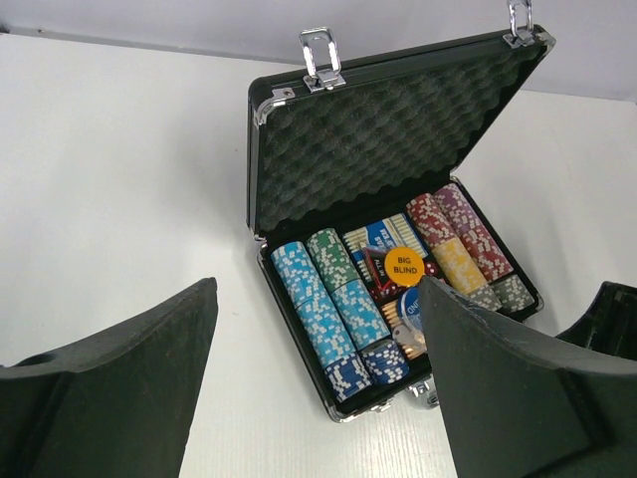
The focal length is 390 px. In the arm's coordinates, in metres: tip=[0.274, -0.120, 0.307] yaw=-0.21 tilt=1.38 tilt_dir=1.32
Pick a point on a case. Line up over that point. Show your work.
Case: pixel (356, 138)
Spot straight below the gripper: (269, 391)
Gap right in the picture ≈ 0.061 m
Gap up in the picture ≈ 0.205 m
Picture right, in the arm's axes = (cos(yaw), sin(yaw)) = (cos(-0.21), sin(-0.21)) = (0.978, -0.208)
Picture up, in the arm's axes = (-sin(yaw), cos(yaw)) = (0.208, 0.978)
Move = gap right × picture right + gap up × picture up = 0.061 × (0.978, -0.208) + 0.205 × (0.208, 0.978) = (0.102, 0.188) m
Goal = tip + move = (0.274, -0.120) + (0.102, 0.188) = (0.376, 0.068) m
Length of the move = √(0.102² + 0.188²) = 0.214 m
Lined up before moving (within 0.02 m)? 0.214 ≥ 0.02, so no
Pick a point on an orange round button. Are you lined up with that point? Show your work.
Orange round button: pixel (403, 263)
Spot straight below the gripper: (269, 391)
Gap right in the picture ≈ 0.145 m
Gap up in the picture ≈ 0.137 m
Picture right, in the arm's axes = (cos(yaw), sin(yaw)) = (cos(-0.21), sin(-0.21)) = (0.978, -0.208)
Picture up, in the arm's axes = (-sin(yaw), cos(yaw)) = (0.208, 0.978)
Move = gap right × picture right + gap up × picture up = 0.145 × (0.978, -0.208) + 0.137 × (0.208, 0.978) = (0.170, 0.104) m
Goal = tip + move = (0.274, -0.120) + (0.170, 0.104) = (0.444, -0.016) m
Length of the move = √(0.170² + 0.104²) = 0.199 m
Lined up (within 0.02 m)? 0.199 ≥ 0.02, so no
